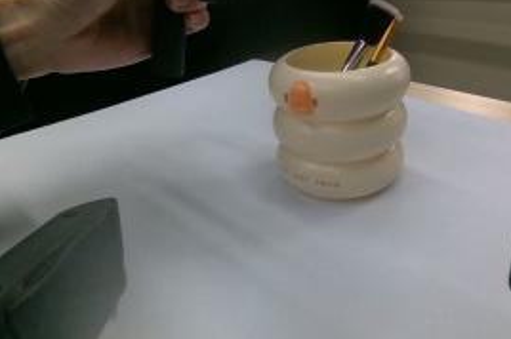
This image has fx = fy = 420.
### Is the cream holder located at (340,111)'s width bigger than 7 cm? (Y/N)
Y

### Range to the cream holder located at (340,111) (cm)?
27.2 cm

